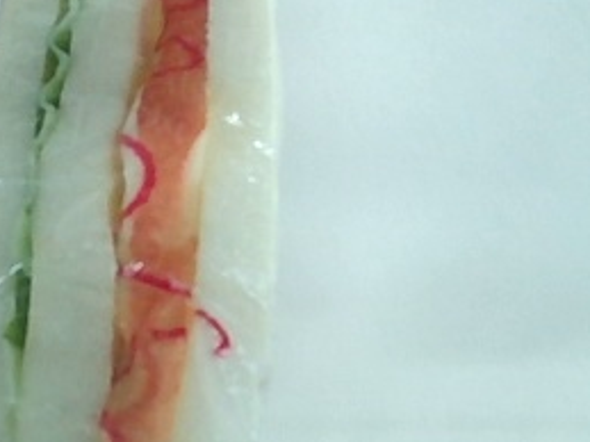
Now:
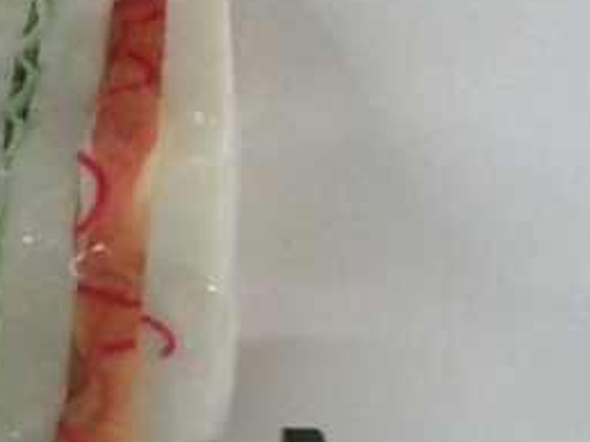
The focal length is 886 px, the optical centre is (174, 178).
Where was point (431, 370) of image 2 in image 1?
[317, 119]
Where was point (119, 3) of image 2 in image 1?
moved
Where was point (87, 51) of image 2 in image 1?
moved
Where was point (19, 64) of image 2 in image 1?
moved
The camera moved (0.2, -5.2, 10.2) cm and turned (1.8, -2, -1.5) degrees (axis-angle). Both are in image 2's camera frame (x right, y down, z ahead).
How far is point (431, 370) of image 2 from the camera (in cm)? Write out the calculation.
In image 1: (317, 119)
Lens distortion: small
With the camera's turn undone = (317, 119) rotated by (-1.8, 2, 1.5) degrees = (350, 151)
Shift in y = 151 − 370 = -219 px
Pixels from centre = 151 − 178 = -27 px
Depth = (focal length × move down − pixels from centre × move ahead) ÷ shift = (886 × (-5.2) − (-27) × 10.2) ÷ (-219) = (-4607.2 − (-275.4)) ÷ (-219) = -4331.8 ÷ (-219) = 19.8 cm
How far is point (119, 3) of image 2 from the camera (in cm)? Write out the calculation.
In image 1: it moved, so can't triangulate
Estimated depth ≈ 15.3 cm
